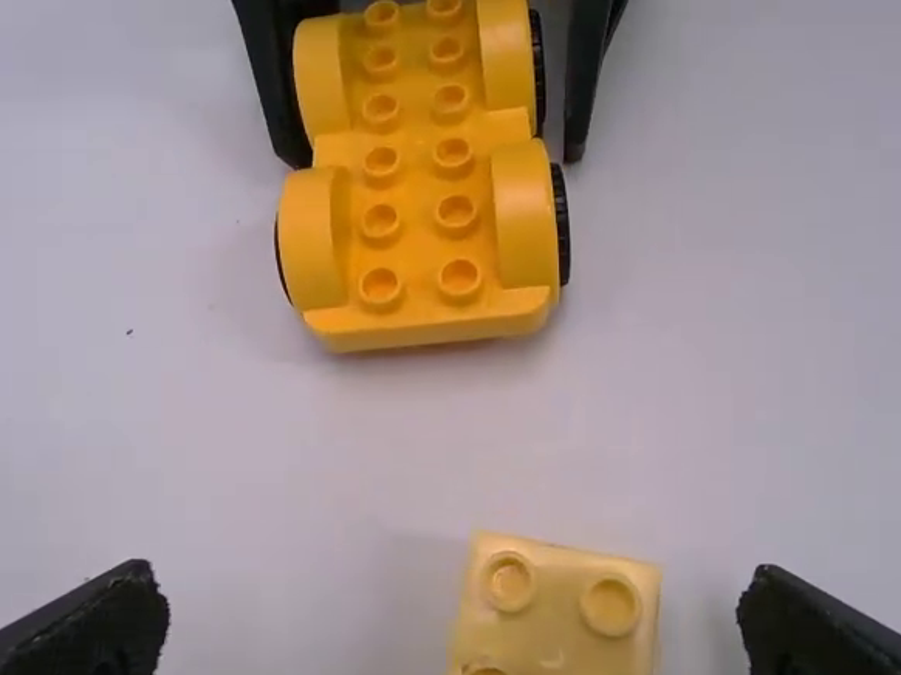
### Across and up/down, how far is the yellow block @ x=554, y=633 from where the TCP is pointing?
1.7 cm right and 0.6 cm down.

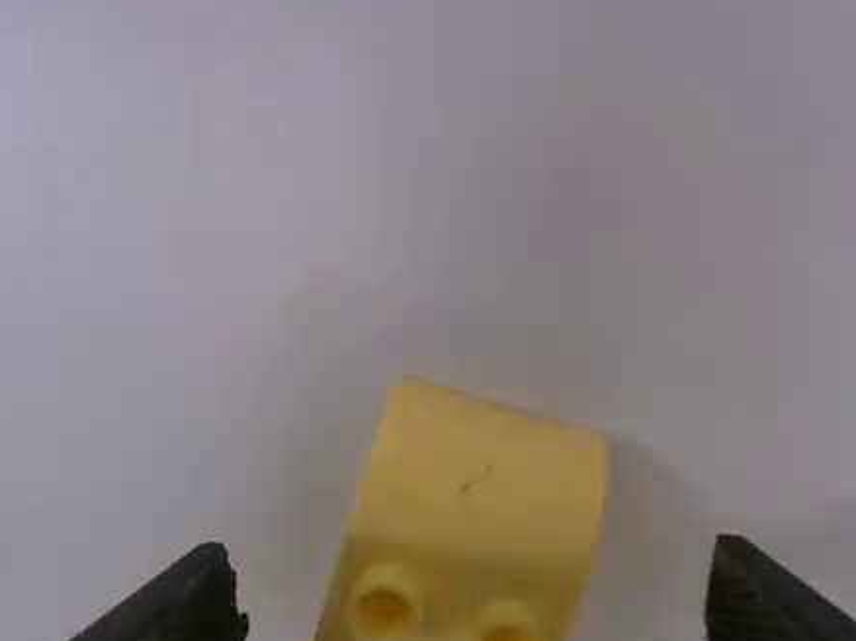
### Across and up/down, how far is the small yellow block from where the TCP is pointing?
0.1 cm left and 0.6 cm up.

